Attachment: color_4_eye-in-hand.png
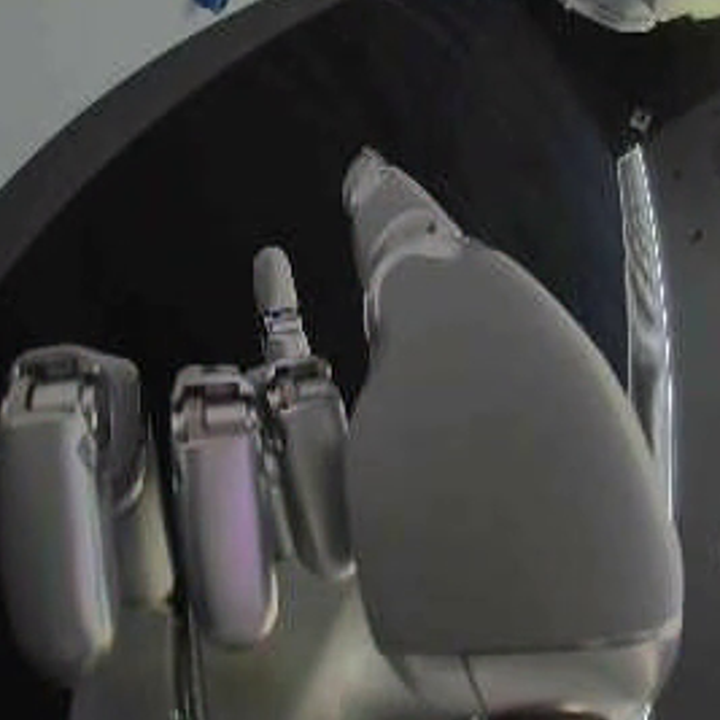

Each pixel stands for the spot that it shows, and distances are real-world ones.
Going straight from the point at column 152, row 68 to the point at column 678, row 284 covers 7.1 feet.
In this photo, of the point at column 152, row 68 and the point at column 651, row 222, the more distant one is the point at column 651, row 222.
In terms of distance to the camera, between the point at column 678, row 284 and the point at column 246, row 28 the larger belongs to the point at column 678, row 284.
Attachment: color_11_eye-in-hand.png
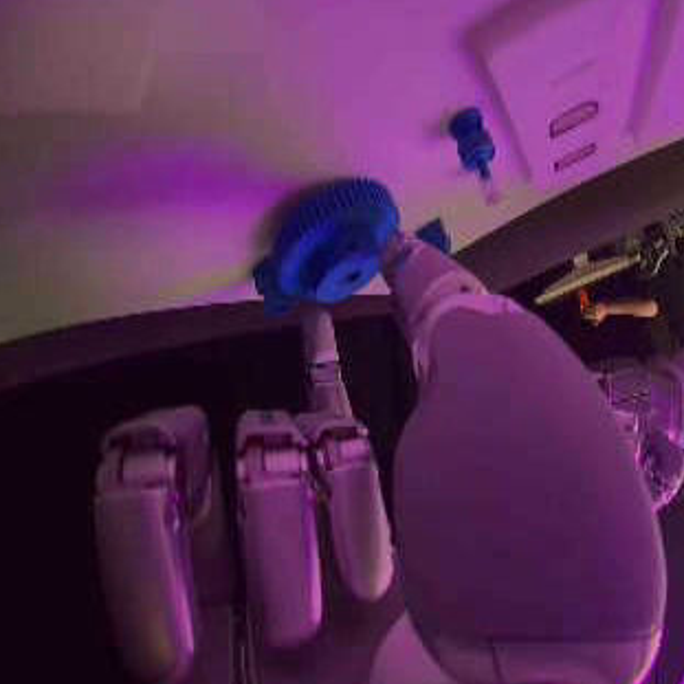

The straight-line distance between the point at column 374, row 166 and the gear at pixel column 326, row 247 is 0.1 feet.
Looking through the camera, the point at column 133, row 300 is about 0.4 feet away.
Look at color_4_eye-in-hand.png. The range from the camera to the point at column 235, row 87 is 1.2 feet.
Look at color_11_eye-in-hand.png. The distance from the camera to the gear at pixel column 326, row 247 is 0.4 feet.
